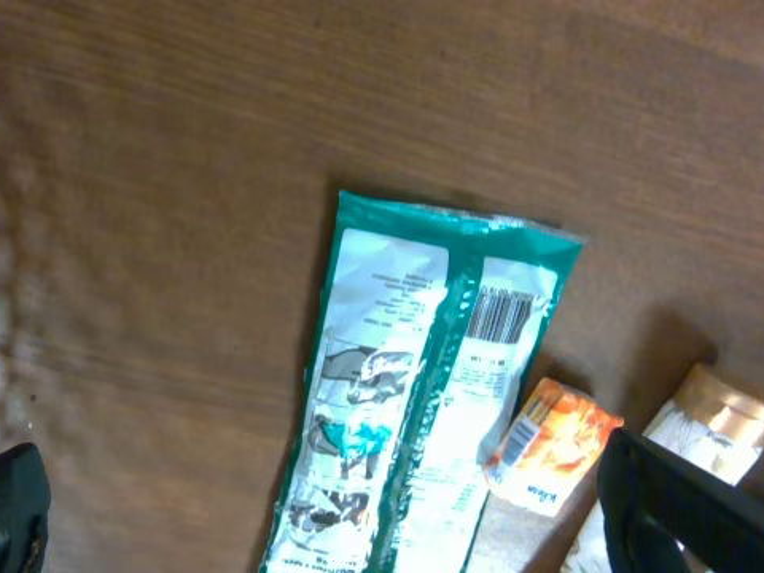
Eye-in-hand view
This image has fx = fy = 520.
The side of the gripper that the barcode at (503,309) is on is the right.
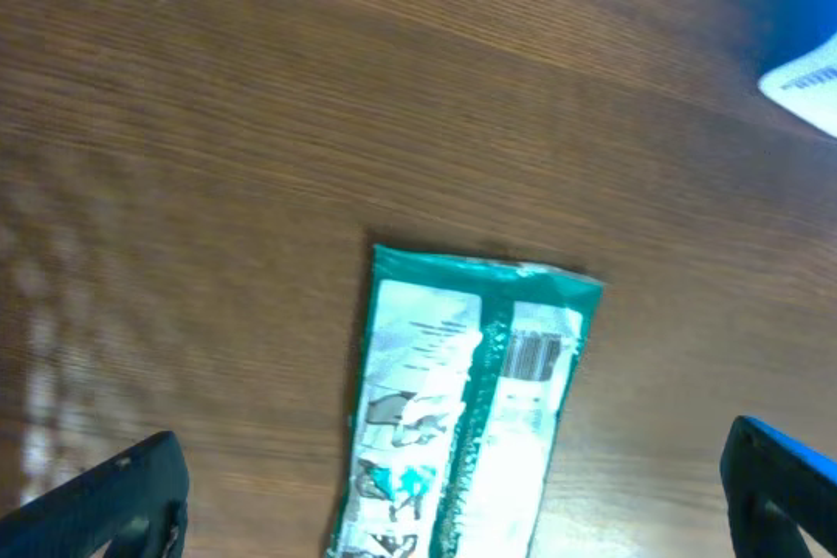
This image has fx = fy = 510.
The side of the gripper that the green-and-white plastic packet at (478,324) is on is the right.
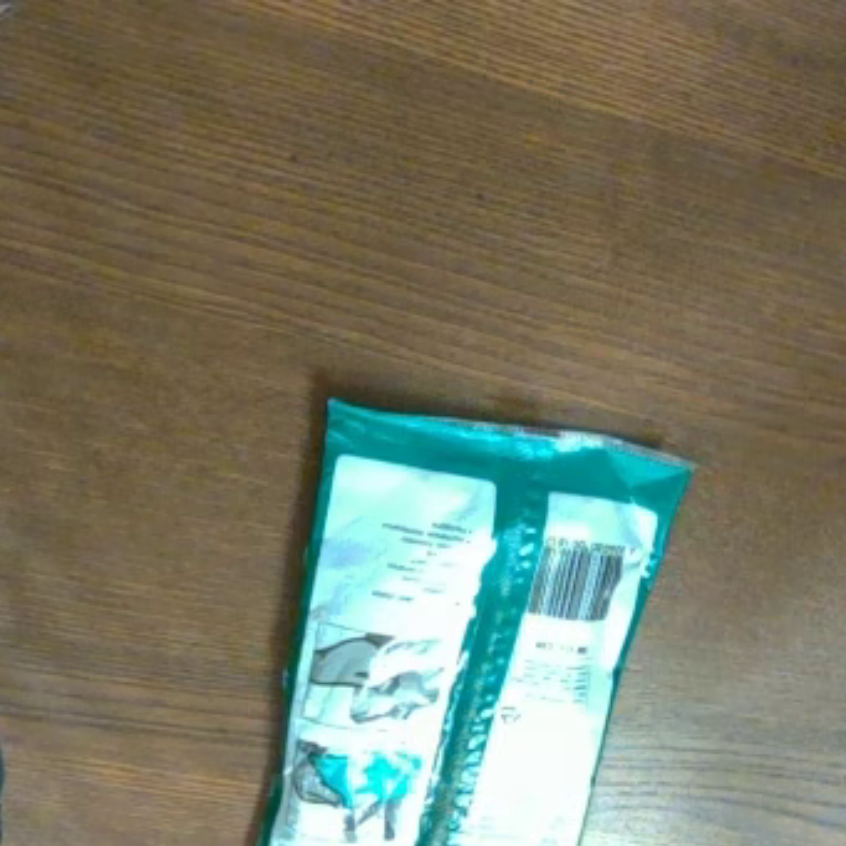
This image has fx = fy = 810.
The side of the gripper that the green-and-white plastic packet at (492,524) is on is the right.
